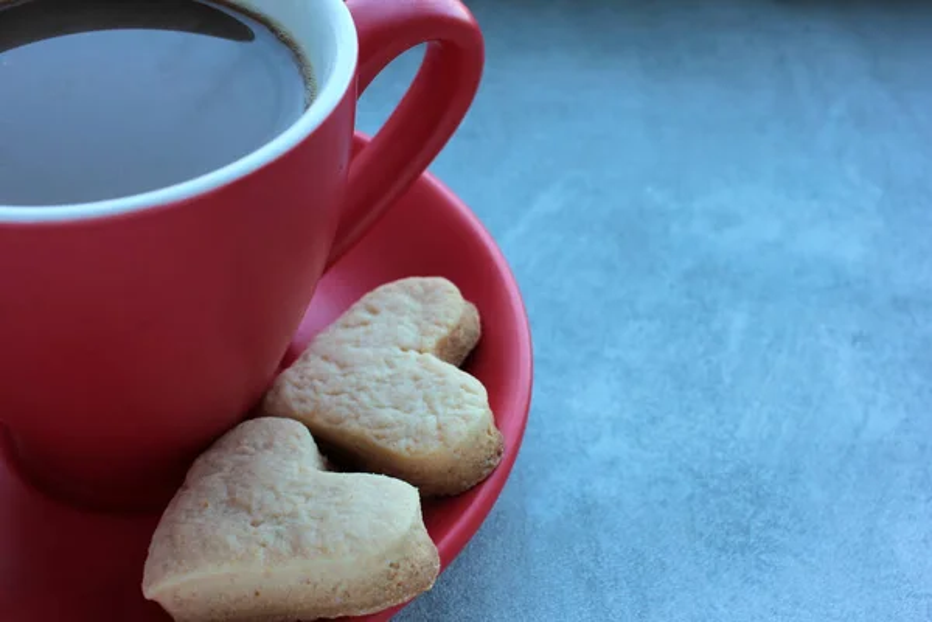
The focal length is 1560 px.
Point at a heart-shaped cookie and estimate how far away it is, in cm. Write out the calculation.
Position in the image: (396, 389)
Opposite edges: (325, 330), (496, 464)
Apparent span = sqrt((496 - 325)**2 + (464 - 330)**2) = 217 px
Physical span ~ 4.6 cm
Distance from the camera = focal length * physical span / apparent span = 1560 * 4.6 / 217 = 33.1 cm
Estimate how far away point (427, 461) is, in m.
0.316
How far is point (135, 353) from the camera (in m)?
0.286
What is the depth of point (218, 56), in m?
0.320
